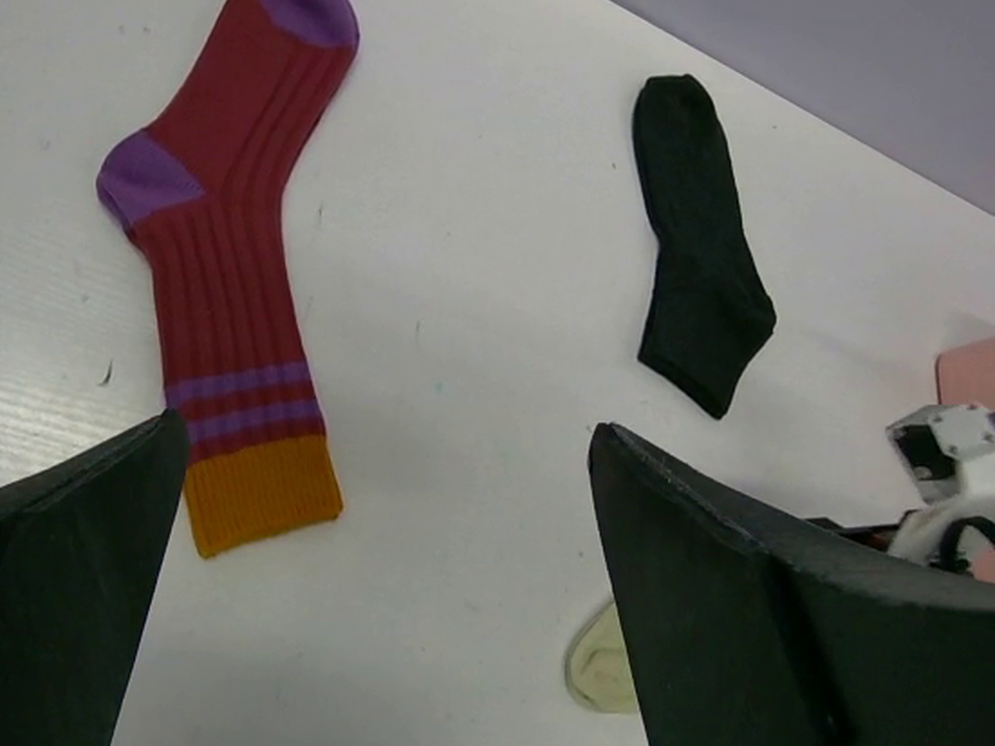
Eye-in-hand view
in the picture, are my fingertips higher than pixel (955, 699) yes
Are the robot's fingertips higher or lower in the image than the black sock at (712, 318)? lower
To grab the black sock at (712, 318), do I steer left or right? right
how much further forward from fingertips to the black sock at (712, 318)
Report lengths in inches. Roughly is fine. approximately 10in
